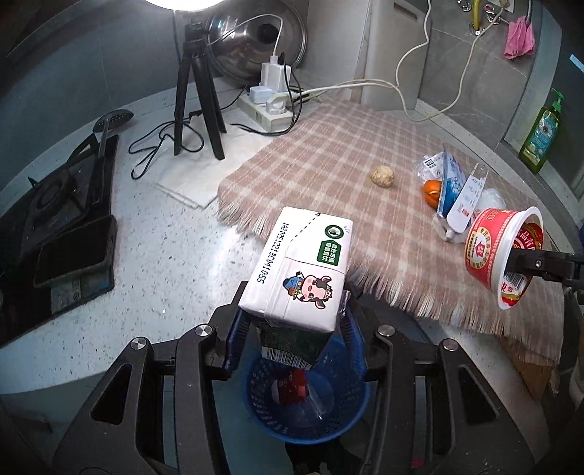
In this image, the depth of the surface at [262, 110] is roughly 37 centimeters.
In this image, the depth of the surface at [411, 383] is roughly 5 centimeters.
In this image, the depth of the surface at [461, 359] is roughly 5 centimeters.
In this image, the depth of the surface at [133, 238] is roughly 22 centimeters.
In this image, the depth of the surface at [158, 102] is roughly 44 centimeters.
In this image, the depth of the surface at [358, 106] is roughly 48 centimeters.
